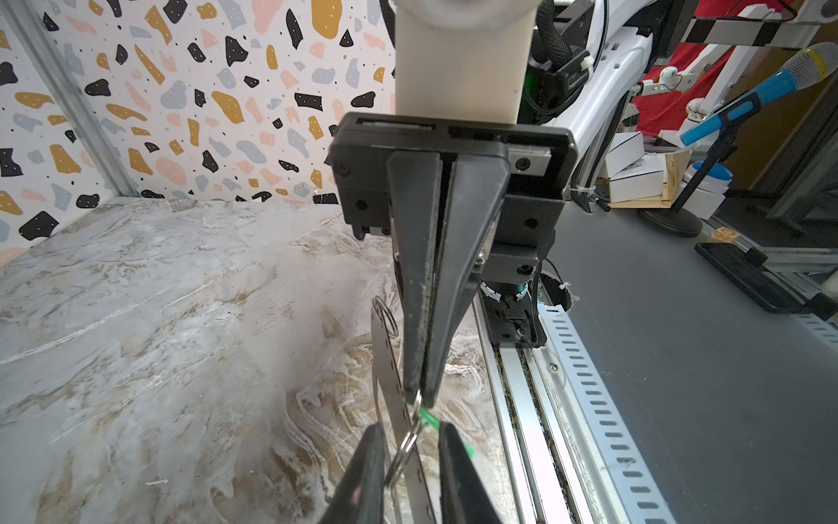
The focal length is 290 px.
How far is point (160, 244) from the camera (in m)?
0.504
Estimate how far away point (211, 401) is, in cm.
30.6
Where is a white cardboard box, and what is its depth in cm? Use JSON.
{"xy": [638, 182], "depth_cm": 63.0}
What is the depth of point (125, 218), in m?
0.556
